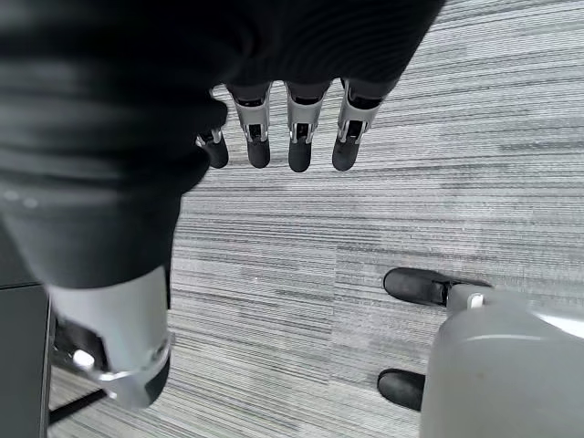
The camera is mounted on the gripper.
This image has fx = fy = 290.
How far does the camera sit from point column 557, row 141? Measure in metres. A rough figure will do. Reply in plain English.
In this image, the depth of point column 557, row 141 is roughly 0.48 metres.

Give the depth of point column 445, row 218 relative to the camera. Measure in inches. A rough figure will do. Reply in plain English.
Along the camera's viewing axis, point column 445, row 218 is 21 inches out.

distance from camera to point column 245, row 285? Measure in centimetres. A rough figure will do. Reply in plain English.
The distance from the camera to point column 245, row 285 is 70 centimetres.

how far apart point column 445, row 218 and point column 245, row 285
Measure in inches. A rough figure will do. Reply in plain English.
Measured in 3D, the distance from point column 445, row 218 to point column 245, row 285 is 18 inches.

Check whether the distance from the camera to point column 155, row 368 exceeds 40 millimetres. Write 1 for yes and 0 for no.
1

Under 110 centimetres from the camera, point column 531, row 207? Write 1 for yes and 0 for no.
1

